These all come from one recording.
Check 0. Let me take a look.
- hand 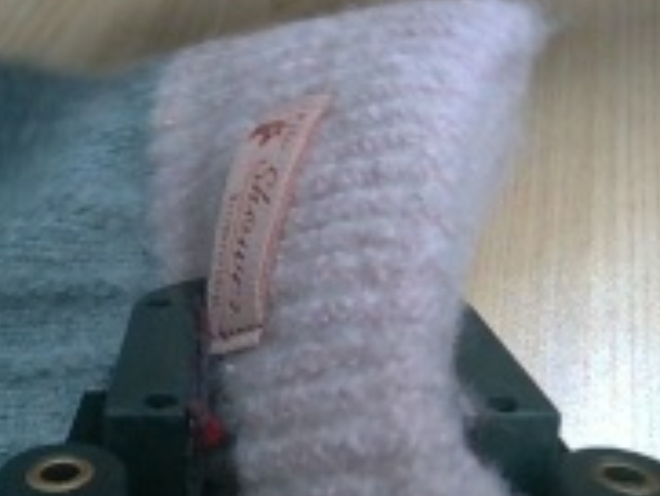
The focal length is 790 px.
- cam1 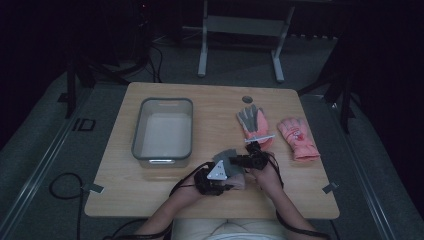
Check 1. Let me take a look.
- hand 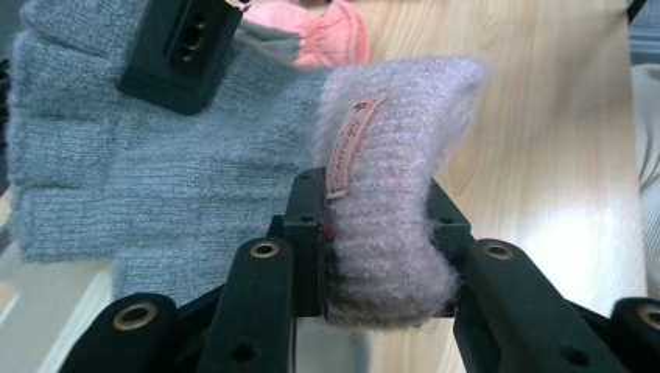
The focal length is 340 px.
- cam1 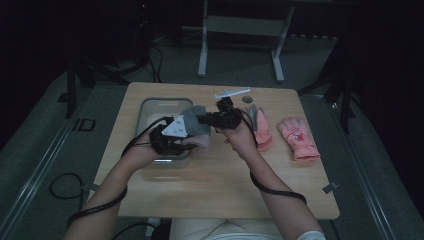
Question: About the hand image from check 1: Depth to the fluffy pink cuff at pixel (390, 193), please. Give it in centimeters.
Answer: 9

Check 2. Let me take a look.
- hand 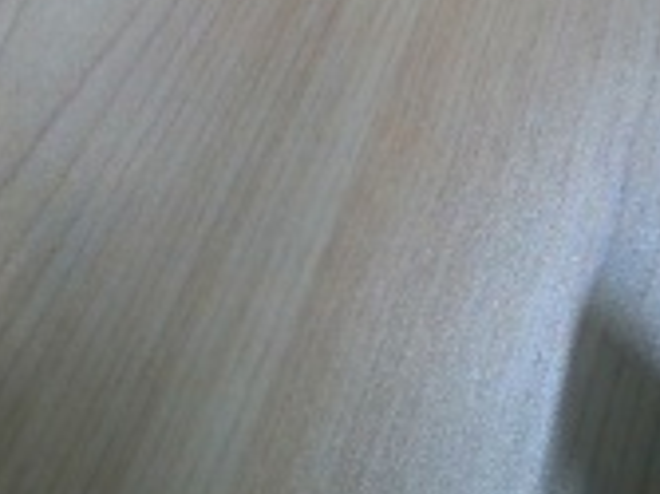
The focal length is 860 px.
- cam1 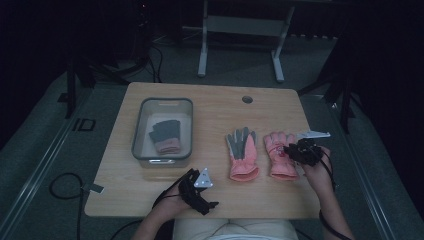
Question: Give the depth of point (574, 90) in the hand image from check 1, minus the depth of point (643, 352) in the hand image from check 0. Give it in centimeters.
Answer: 16

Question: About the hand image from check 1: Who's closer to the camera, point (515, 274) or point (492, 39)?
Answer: point (515, 274)

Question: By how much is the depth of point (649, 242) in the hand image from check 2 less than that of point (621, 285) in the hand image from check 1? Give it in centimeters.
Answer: 11

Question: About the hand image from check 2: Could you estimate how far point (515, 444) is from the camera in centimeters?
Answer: 10

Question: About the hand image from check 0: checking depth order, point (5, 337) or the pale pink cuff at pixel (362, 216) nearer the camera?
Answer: pale pink cuff at pixel (362, 216)

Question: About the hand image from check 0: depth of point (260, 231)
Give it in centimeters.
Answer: 10

